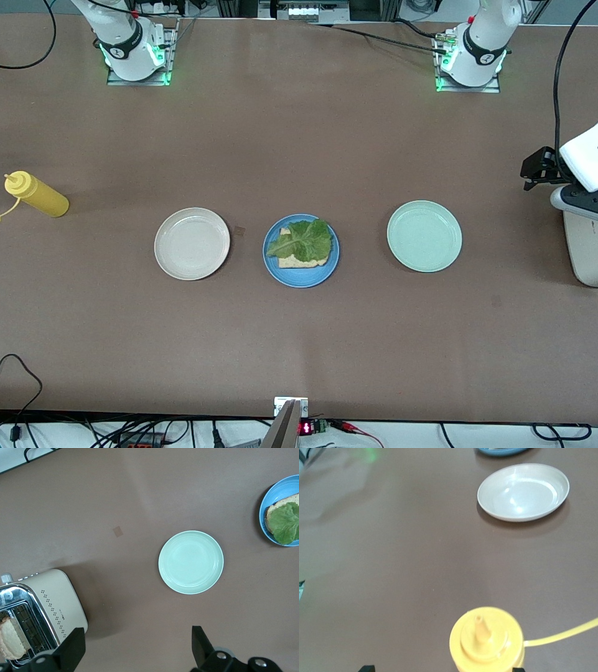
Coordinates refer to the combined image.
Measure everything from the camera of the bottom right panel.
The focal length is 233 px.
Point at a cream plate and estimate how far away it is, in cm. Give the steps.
Pixel: (523, 492)
Edges: (477, 499), (569, 486)
Size in the image = √((569 - 477)² + (499 - 486)²) = 93 px
Real size ≈ 20.1 cm
Depth = focal length · real size / size in the image = 233 · 20.1 / 93 = 50.4 cm
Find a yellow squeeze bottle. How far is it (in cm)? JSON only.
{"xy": [487, 653], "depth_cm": 17.2}
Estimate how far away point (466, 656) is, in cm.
18.1
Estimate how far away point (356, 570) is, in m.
0.517
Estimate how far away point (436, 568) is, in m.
0.468
